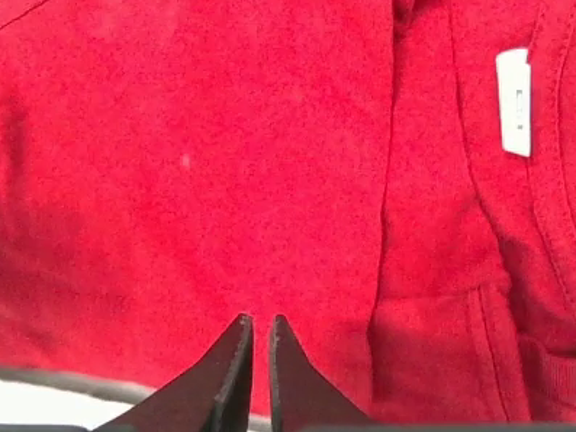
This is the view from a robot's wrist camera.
how far between the spot at pixel <270, 132> and the spot at pixel <187, 160>
a: 0.036m
b: 0.059m
a
Camera distance of the spot at pixel <270, 132>?
a: 0.105m
b: 0.207m
b
closer one? the spot at pixel <482, 180> / the spot at pixel <187, 160>
a: the spot at pixel <482, 180>
b: the spot at pixel <187, 160>
a
what is distance of the spot at pixel <489, 90> to the camera
a: 0.346m
b: 0.182m
b
What depth does the camera see the spot at pixel <245, 6> at?
a: 0.095m
b: 0.900m
c: 0.201m
d: 0.425m
c
